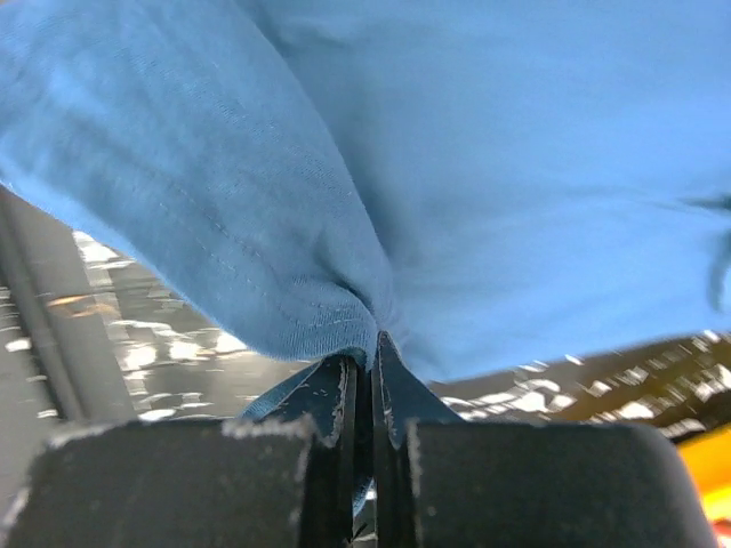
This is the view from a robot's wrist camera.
* **pixel 255,66 distance from lens:** 190 millimetres
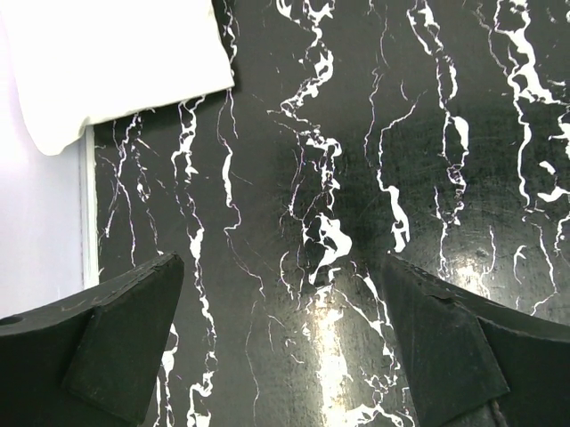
* **the white shirt located at 115,62 distance from lens:** 316 millimetres
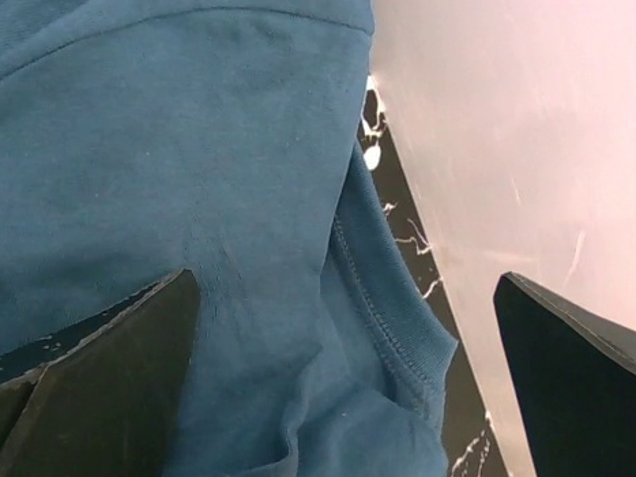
* **pixel 406,360 distance from lens:** 180 millimetres
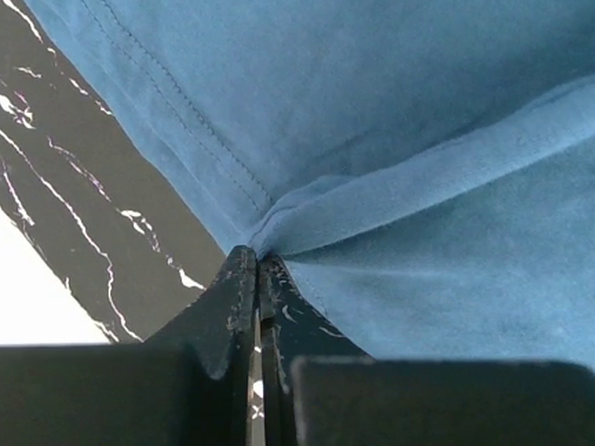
* **pixel 272,171 distance from lens:** 174 millimetres
